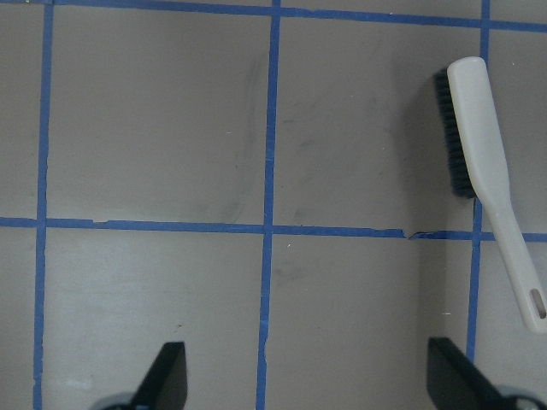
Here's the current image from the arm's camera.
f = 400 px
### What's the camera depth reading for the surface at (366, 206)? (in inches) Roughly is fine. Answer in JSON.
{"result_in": 17}

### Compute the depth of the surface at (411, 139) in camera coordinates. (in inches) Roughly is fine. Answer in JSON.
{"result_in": 17}

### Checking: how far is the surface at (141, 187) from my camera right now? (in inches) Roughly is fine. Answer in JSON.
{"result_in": 17}

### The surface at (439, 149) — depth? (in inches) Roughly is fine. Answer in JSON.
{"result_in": 17}

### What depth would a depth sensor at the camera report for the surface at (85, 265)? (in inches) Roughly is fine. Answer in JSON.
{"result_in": 17}

